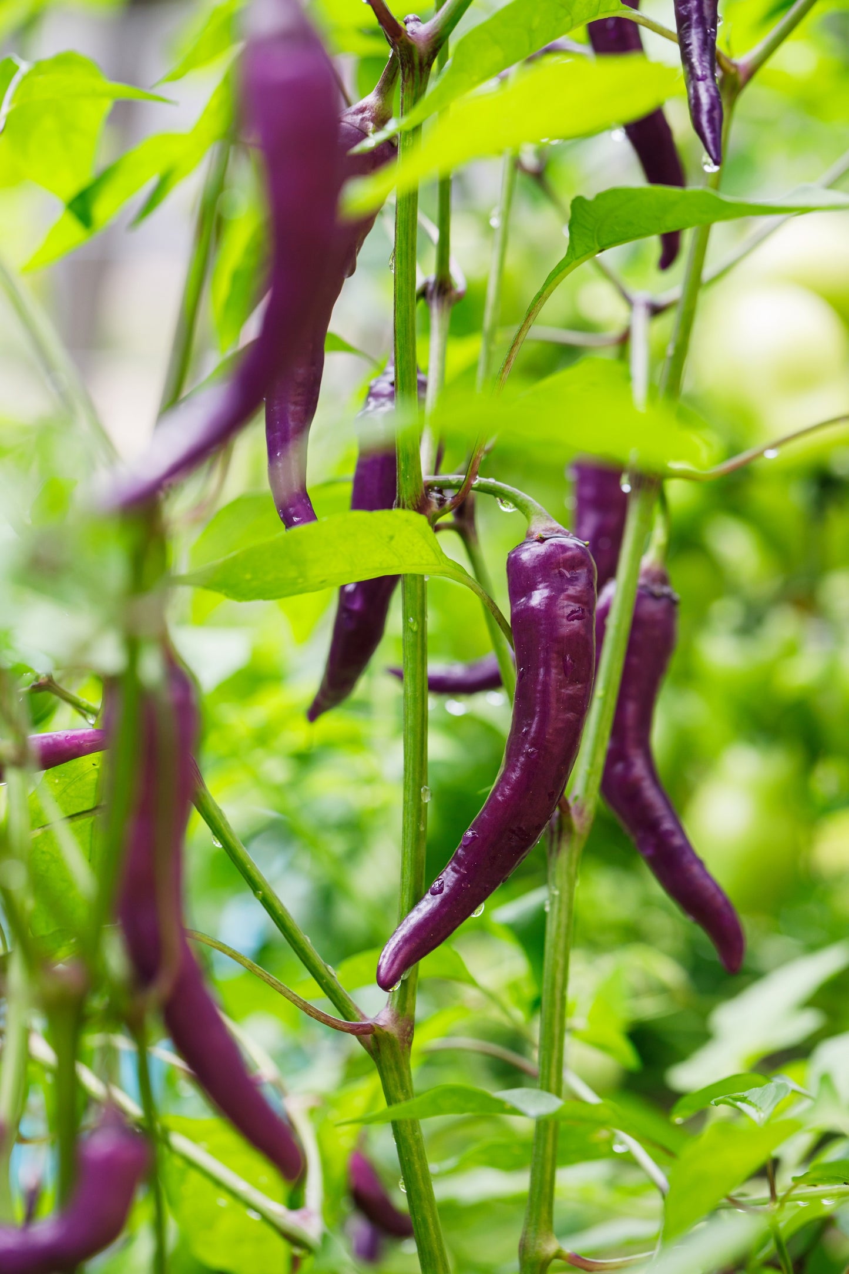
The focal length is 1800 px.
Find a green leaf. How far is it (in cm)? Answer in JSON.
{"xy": [527, 117], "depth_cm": 32.3}
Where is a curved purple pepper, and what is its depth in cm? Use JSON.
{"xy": [168, 929], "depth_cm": 31.5}
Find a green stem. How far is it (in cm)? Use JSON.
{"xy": [195, 277], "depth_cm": 37.9}
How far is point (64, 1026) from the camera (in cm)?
31.4
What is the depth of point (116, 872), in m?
0.31
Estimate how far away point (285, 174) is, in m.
0.30
